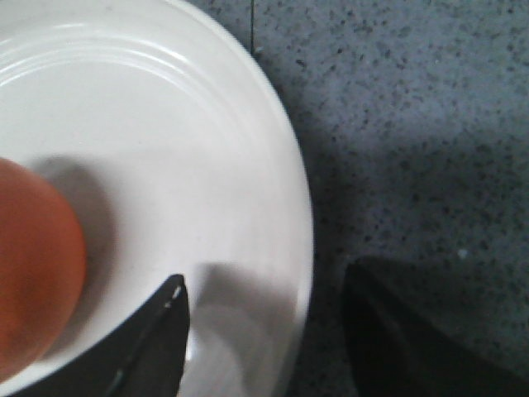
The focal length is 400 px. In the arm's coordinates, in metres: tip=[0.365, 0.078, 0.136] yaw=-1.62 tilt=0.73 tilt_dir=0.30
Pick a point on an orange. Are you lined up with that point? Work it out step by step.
Orange: pixel (33, 289)
Where the gripper would land, going straight down: (269, 299)
Offset right in the picture ≈ -0.056 m
Offset up in the picture ≈ 0.004 m
Picture right, in the arm's axes = (cos(yaw), sin(yaw)) = (cos(-1.62), sin(-1.62)) = (-0.049, -0.999)
Picture up, in the arm's axes = (-sin(yaw), cos(yaw)) = (0.999, -0.049)
Move = offset right × picture right + offset up × picture up = -0.056 × (-0.049, -0.999) + 0.004 × (0.999, -0.049) = (0.007, 0.056) m
New position = tip + move = (0.365, 0.078) + (0.007, 0.056) = (0.372, 0.134) m
Distance to move = √(0.007² + 0.056²) = 0.056 m
Lined up (within 0.02 m)? 0.056 ≥ 0.02, so no
